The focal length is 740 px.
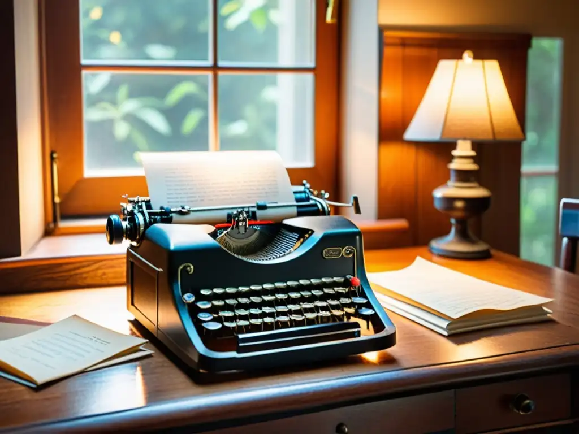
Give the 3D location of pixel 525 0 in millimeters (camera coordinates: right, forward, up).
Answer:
(683, 2139, 628)

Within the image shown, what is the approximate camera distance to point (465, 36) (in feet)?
6.77

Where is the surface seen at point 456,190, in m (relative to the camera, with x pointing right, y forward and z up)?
(0.43, 1.91, 0.07)

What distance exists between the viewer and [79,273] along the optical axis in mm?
1664

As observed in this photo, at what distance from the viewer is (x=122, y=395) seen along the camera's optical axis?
1042 mm

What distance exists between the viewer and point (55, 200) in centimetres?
195

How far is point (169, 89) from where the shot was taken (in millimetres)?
2090

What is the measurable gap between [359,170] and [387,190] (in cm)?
11

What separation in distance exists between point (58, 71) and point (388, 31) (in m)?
0.89

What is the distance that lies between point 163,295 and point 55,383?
242 mm

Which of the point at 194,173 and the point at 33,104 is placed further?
the point at 33,104

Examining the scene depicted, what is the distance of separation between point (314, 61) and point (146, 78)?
1.63 feet

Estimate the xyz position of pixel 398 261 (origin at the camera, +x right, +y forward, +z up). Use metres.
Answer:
(0.28, 1.87, -0.11)

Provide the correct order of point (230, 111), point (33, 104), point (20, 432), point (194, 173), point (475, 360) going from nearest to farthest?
point (20, 432)
point (475, 360)
point (194, 173)
point (33, 104)
point (230, 111)

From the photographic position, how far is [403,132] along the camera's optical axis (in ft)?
6.76

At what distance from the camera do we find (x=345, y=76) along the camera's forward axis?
2180 millimetres

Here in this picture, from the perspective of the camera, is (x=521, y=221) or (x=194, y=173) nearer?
(x=194, y=173)

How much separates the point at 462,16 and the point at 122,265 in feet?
3.83

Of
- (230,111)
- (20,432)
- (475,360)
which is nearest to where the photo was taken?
(20,432)

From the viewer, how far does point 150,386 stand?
1.08m

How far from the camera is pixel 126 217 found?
4.50 ft

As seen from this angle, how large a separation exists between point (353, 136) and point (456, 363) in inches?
42.0

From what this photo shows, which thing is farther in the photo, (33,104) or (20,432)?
(33,104)
